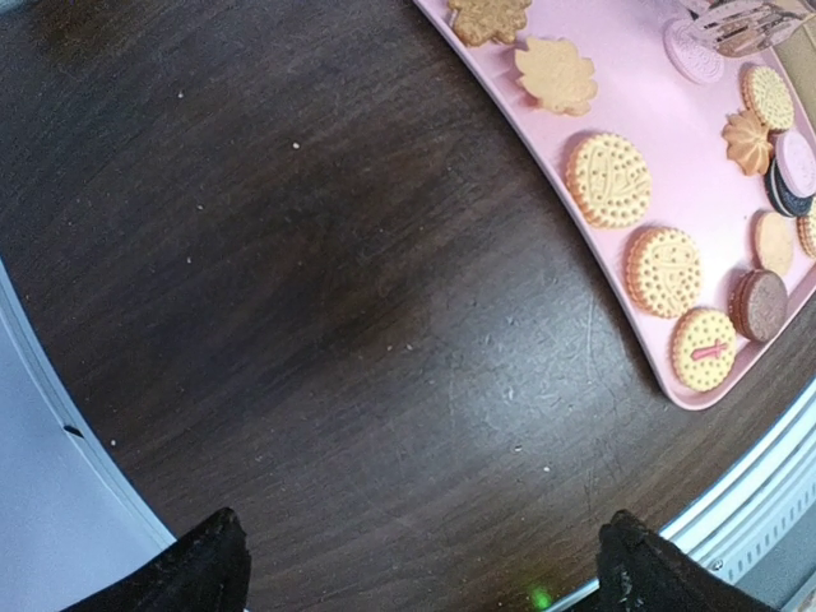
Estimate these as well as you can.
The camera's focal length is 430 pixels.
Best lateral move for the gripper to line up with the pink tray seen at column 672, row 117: right.
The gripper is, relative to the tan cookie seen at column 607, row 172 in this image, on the left.
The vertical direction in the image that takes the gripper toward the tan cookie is up.
